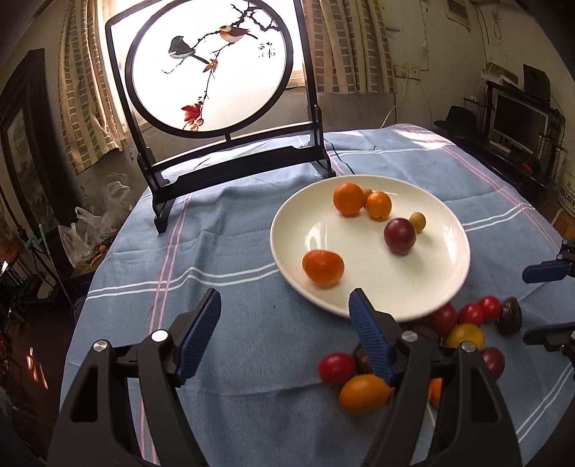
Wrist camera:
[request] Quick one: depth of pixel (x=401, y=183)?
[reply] 312 mm
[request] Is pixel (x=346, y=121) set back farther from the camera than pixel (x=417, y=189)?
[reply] Yes
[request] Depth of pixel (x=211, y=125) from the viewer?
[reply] 344 mm
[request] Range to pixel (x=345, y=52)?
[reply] 646 mm
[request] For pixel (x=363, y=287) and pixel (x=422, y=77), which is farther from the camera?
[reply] Pixel (x=422, y=77)
